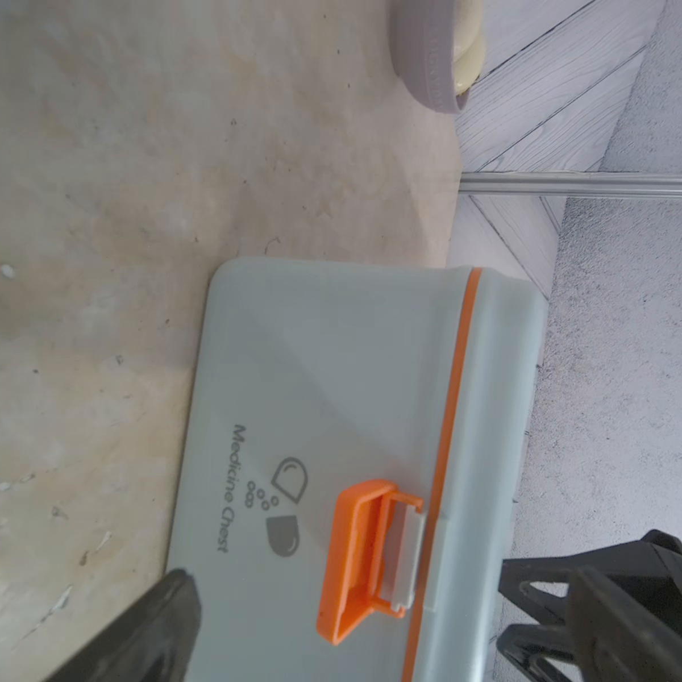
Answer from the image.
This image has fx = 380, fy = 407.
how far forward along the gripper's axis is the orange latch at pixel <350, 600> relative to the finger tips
21 mm

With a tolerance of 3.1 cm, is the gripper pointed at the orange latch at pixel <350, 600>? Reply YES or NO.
NO

